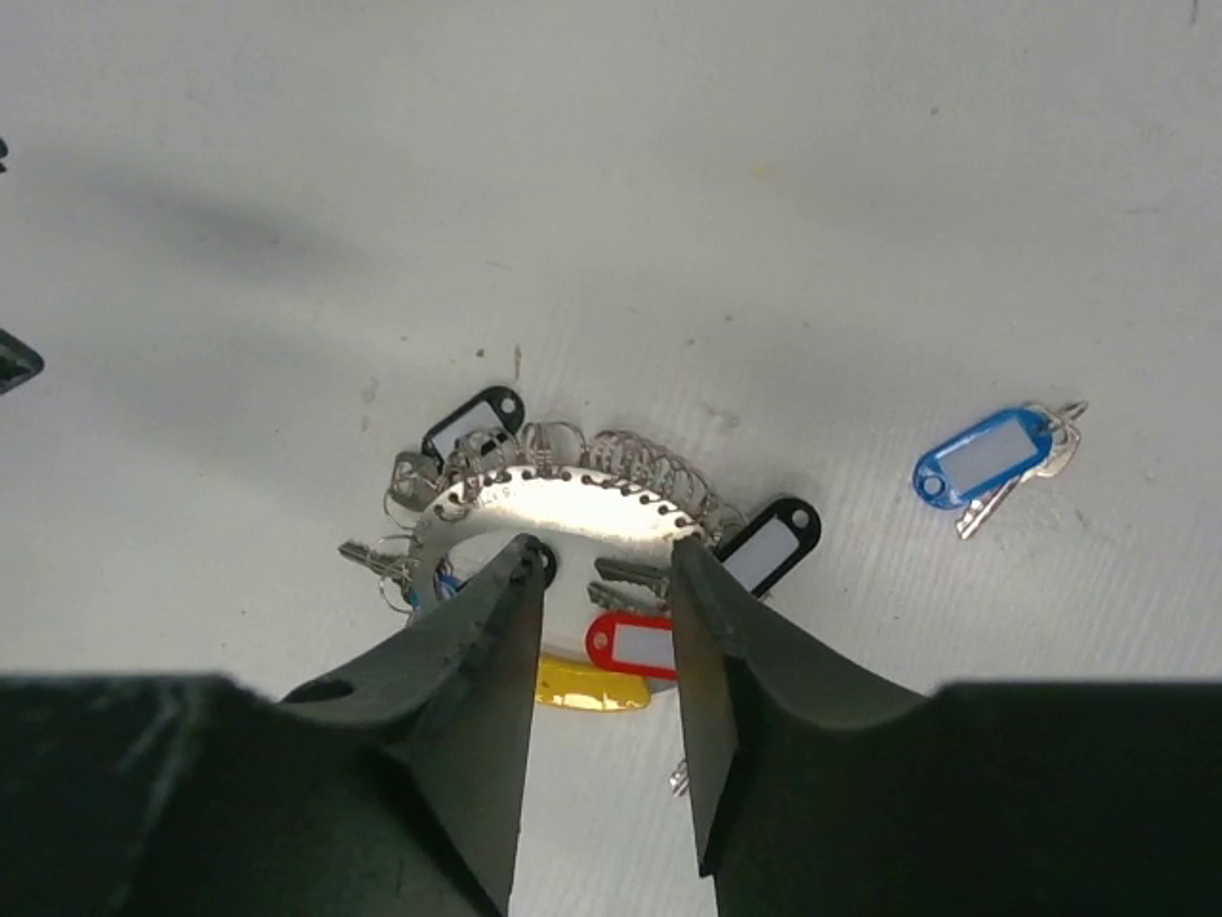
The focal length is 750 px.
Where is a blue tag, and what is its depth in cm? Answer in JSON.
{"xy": [1007, 444], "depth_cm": 26.0}
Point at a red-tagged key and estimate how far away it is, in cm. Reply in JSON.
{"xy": [625, 640], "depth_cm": 28.8}
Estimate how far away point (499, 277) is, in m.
0.30
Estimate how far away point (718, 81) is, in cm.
28.4
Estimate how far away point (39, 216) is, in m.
0.36
